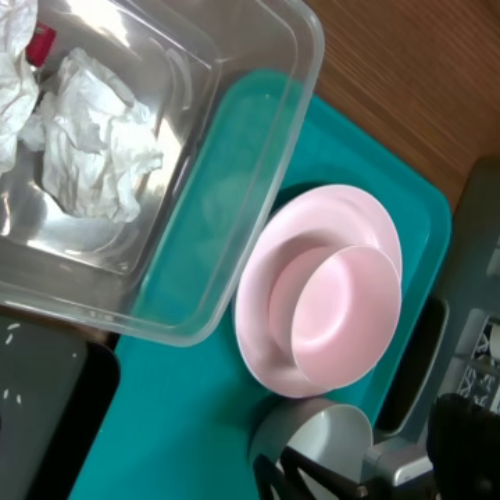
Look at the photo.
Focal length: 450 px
sideways move to the pink plate located at (335, 215): right by 4.1 inches
the teal tray located at (190, 403) lateral position vs fingertips: left by 0.8 inches
fingertip approach offset of the teal tray located at (190, 403): 7.8 inches
